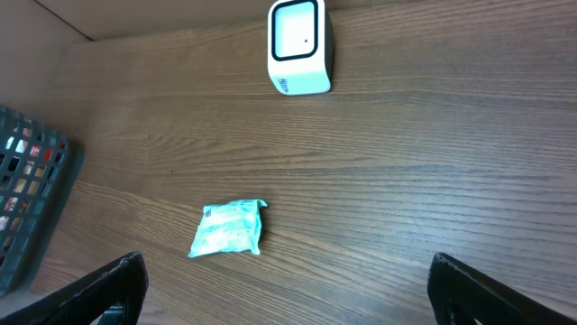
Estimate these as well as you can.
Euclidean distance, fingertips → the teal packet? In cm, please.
roughly 33.8 cm

